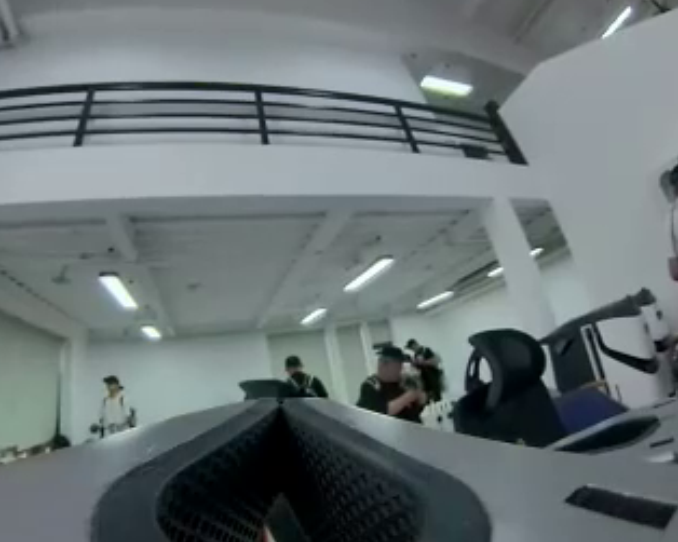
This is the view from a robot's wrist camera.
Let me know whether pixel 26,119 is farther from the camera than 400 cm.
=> no
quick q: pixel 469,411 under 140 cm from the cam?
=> yes
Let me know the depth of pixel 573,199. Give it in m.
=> 3.065
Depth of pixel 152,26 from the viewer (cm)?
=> 253.6
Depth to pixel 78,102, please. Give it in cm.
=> 186.9
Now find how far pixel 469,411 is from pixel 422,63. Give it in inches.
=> 194.3
